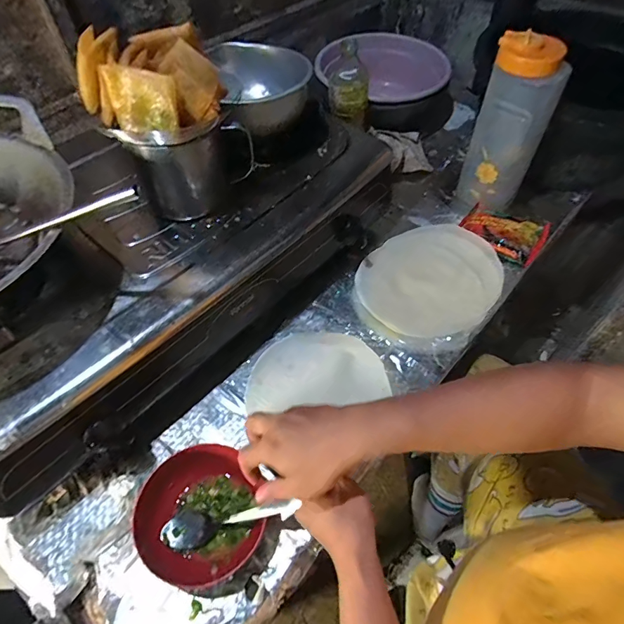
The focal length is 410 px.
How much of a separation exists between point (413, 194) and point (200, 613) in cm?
76.1

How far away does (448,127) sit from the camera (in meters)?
1.005

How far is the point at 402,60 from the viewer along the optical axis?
1.000m

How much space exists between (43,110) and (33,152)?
1.173 feet

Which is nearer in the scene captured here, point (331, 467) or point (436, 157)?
point (331, 467)

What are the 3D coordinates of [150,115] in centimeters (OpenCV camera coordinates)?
(-17.4, -21.1, 44.4)

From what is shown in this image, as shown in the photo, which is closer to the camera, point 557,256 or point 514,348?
point 557,256

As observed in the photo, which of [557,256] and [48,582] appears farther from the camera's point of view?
[557,256]

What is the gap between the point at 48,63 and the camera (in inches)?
28.20

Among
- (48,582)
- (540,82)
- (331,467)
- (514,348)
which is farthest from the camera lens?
(514,348)

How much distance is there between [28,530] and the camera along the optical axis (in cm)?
49.5

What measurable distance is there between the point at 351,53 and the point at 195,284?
0.554m

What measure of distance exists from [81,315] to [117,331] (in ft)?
0.180

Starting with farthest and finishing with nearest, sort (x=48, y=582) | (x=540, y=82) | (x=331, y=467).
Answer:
(x=540, y=82)
(x=48, y=582)
(x=331, y=467)

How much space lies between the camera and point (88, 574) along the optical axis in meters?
0.471

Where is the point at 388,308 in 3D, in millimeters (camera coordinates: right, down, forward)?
(126, -6, 679)

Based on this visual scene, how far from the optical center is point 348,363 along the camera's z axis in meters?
0.618

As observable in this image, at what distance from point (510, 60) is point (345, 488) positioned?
653 mm

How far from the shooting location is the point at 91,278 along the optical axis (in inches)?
20.26

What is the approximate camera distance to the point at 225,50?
0.657 meters

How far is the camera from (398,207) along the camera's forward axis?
0.826m

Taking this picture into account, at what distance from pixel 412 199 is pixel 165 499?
2.223 feet

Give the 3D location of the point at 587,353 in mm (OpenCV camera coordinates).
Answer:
(467, 70, 701)
